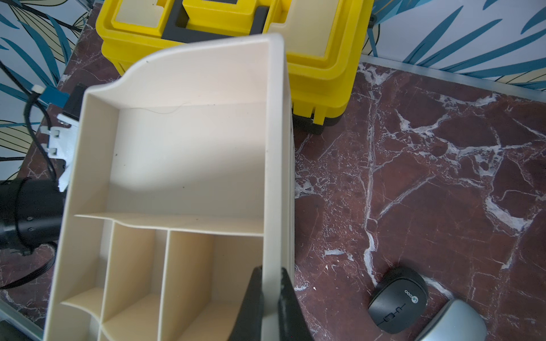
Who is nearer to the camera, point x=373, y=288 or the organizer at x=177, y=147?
The organizer at x=177, y=147 sits closer.
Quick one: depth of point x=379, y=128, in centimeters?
Estimated at 36.0 cm.
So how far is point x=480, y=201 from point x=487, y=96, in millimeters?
Around 175 mm.
